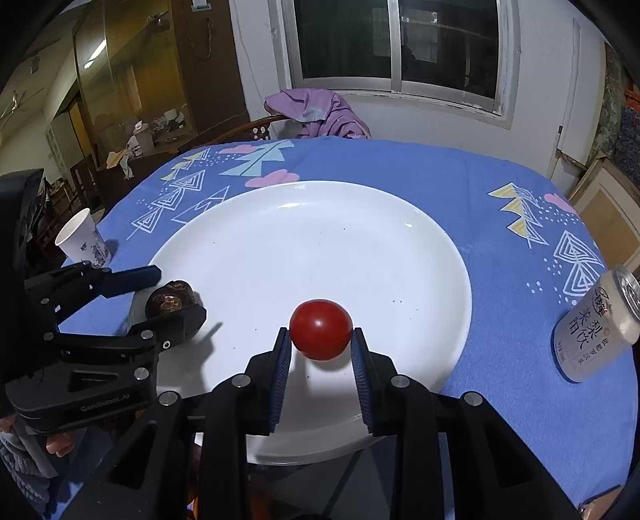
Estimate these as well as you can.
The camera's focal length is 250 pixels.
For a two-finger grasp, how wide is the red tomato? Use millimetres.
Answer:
29 millimetres.
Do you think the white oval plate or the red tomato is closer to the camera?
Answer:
The red tomato.
